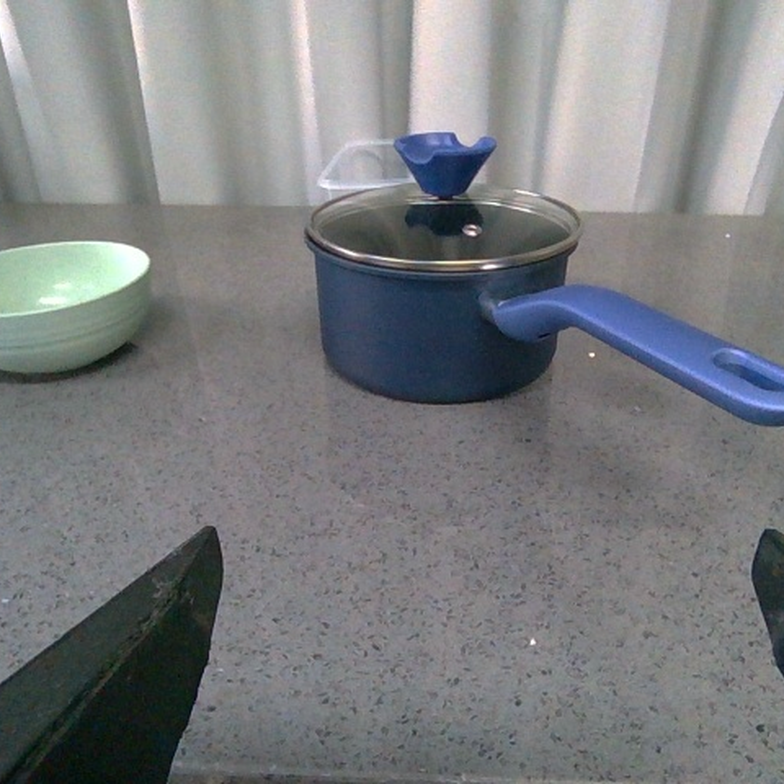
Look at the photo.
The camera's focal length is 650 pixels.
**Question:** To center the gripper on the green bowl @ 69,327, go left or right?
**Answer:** left

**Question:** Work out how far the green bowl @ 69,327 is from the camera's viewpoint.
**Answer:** approximately 15.2 inches

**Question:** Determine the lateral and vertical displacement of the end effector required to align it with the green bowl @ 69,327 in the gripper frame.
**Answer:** left: 8.6 inches, then down: 3.4 inches

